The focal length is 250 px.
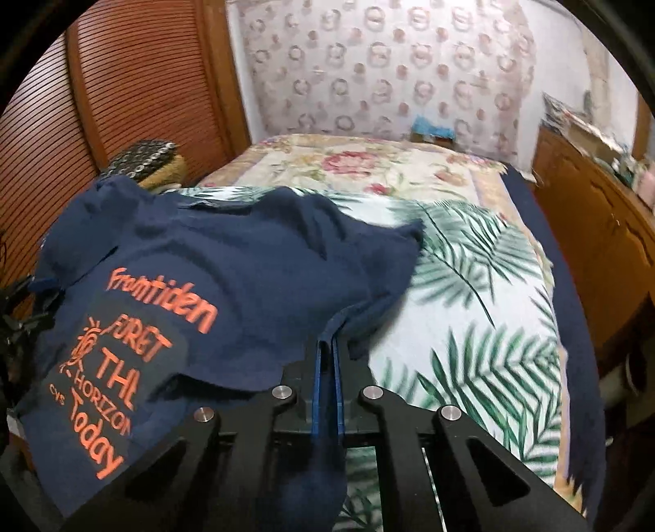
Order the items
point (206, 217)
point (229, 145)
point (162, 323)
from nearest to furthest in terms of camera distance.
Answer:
point (162, 323), point (206, 217), point (229, 145)

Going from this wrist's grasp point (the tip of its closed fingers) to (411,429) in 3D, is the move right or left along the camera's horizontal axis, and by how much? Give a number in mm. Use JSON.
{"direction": "right", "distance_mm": 23}

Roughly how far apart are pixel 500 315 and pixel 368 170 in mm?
922

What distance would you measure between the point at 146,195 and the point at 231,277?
0.845 feet

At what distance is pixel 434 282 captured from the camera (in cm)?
18.0

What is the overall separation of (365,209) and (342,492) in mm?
238

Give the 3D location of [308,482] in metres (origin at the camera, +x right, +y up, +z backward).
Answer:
(-0.009, -0.099, -0.093)

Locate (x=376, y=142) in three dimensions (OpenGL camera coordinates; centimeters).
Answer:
(27.1, 72.5, -119.1)

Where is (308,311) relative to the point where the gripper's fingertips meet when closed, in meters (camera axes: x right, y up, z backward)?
(-0.012, 0.015, -0.035)

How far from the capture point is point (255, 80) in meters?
1.62

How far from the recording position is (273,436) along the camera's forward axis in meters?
0.06

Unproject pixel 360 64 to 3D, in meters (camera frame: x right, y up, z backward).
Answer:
(0.257, 1.578, -1.344)

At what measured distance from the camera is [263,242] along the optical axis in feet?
0.73

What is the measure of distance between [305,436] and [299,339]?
94mm

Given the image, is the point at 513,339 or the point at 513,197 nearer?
the point at 513,339

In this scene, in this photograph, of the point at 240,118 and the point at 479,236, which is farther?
the point at 240,118

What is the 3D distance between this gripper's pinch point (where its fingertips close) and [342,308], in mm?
35

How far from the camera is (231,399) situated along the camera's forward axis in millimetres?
130

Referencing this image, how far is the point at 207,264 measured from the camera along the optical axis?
0.705ft

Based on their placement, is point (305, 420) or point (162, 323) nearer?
point (305, 420)

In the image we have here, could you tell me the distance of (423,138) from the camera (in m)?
1.46

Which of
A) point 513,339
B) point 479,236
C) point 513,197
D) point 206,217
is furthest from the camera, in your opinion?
point 513,197

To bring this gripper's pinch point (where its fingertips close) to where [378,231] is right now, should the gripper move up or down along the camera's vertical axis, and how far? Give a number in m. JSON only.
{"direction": "up", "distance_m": 0.074}

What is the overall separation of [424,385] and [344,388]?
0.248ft

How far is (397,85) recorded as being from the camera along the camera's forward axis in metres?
1.40

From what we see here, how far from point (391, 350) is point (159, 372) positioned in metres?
0.16

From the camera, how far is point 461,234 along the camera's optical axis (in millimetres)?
214
